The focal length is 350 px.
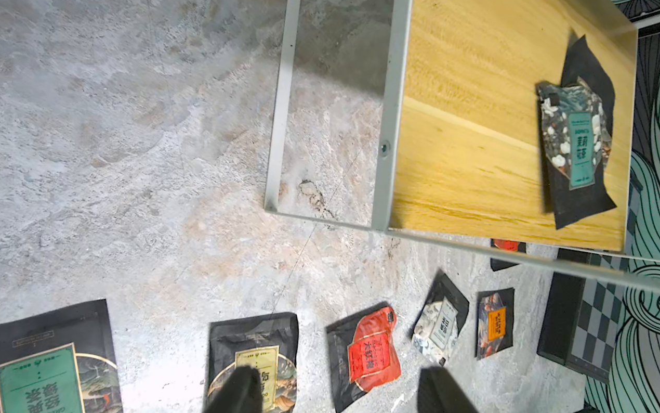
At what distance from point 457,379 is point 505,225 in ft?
1.03

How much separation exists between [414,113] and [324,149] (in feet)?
0.55

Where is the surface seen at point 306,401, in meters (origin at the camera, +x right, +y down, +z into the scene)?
(-0.021, 0.167, 0.334)

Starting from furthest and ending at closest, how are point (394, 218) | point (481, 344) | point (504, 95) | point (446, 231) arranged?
point (481, 344) > point (504, 95) > point (446, 231) > point (394, 218)

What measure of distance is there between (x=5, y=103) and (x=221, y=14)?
0.488 ft

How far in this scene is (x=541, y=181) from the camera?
23.3cm

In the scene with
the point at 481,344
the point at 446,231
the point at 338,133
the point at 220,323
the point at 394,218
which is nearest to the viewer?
the point at 394,218

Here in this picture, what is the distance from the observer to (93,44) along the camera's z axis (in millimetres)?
230

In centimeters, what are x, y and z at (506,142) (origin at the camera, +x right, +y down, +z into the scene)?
(10.8, -3.7, 20.8)

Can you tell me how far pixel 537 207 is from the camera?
0.23 meters

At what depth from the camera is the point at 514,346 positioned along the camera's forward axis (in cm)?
52.0

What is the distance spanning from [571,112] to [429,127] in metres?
0.13

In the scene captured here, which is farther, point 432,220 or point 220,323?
point 220,323

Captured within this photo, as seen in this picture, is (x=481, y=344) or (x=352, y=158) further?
(x=481, y=344)

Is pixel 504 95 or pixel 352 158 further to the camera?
pixel 352 158

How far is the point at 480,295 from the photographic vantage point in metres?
0.47

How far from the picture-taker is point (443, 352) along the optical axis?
1.397 feet

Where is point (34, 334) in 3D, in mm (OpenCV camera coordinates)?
(-183, 73, 227)

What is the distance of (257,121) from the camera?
0.29 m

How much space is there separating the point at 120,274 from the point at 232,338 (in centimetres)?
9.6

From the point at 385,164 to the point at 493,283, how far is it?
0.40 metres

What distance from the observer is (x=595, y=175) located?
0.827ft

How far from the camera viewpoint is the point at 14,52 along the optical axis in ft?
0.69
